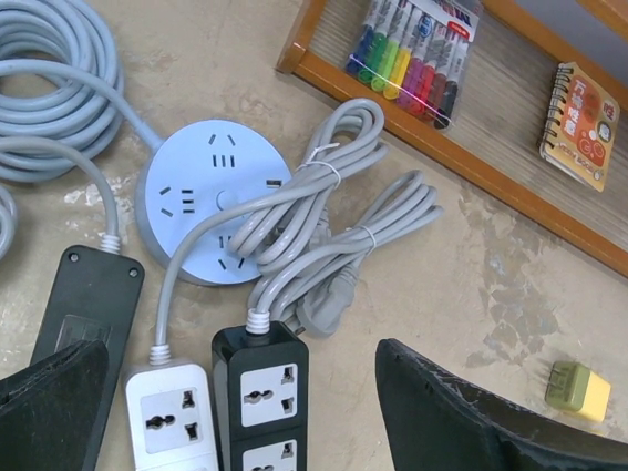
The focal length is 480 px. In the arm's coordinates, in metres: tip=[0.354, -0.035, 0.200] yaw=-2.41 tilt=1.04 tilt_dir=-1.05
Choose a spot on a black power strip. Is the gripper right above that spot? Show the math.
Black power strip: at (261, 362)
Where the gripper would land: (164, 353)
Gap right in the picture ≈ 0.046 m
Gap up in the picture ≈ -0.005 m
Picture right, in the arm's axes = (cos(yaw), sin(yaw)) = (cos(-2.41), sin(-2.41)) = (-0.744, -0.668)
Picture up, in the arm's axes = (-sin(yaw), cos(yaw)) = (0.668, -0.744)
Move = gap right · picture right + gap up · picture up = 0.046 · (-0.744, -0.668) + (-0.005) · (0.668, -0.744) = (-0.038, -0.027) m
New position = tip + move = (0.354, -0.035) + (-0.038, -0.027) = (0.316, -0.062) m
Length of the move = √((-0.038)² + (-0.027)²) = 0.047 m
Lined up (within 0.02 m)? 0.047 ≥ 0.02, so no
